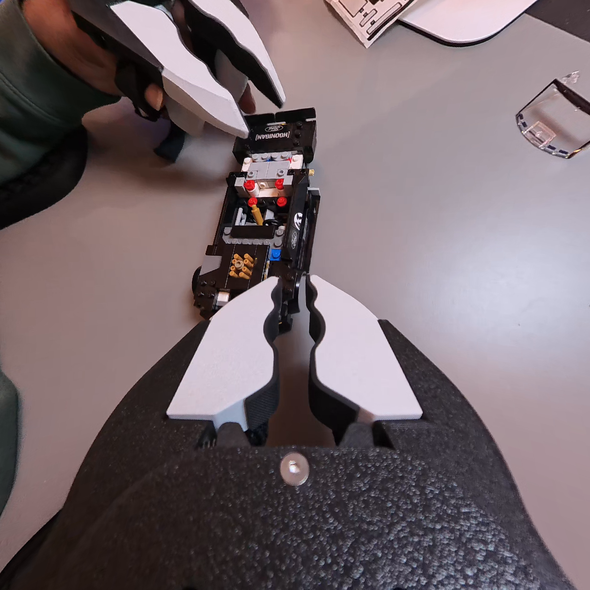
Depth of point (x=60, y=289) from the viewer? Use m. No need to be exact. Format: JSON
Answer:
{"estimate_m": 0.24}
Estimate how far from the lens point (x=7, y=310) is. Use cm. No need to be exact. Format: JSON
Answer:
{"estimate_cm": 24}
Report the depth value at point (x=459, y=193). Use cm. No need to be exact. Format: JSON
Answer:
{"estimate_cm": 17}
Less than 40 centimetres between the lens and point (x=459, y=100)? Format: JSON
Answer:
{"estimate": true}
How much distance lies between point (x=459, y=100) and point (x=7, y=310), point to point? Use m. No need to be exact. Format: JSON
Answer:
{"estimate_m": 0.45}
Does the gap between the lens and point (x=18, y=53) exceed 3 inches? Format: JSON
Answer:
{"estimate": true}
